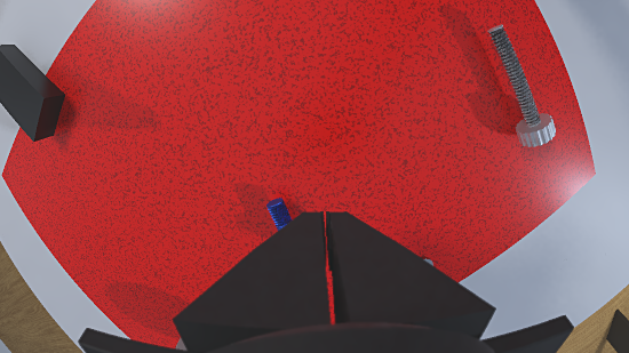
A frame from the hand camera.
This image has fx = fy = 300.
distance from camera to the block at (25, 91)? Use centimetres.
15 centimetres
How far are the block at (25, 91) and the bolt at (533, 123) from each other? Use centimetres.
38 centimetres
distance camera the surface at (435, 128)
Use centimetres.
18 centimetres
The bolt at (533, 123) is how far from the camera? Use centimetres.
16 centimetres
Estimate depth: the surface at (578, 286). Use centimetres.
22 centimetres
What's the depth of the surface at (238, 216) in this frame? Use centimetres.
21 centimetres
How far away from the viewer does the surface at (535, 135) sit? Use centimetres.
15 centimetres
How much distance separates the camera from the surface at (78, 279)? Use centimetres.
24 centimetres
